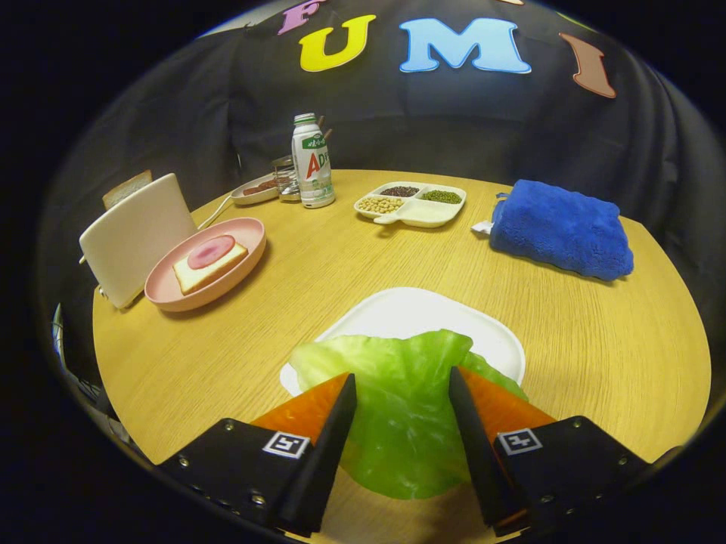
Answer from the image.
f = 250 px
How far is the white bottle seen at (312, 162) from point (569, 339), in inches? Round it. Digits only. 18
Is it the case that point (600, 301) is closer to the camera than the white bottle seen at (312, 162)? Yes
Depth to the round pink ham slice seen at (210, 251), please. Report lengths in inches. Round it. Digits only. 12
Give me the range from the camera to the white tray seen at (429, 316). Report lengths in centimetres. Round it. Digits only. 20
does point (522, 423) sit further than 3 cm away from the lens Yes
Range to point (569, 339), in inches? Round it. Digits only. 6
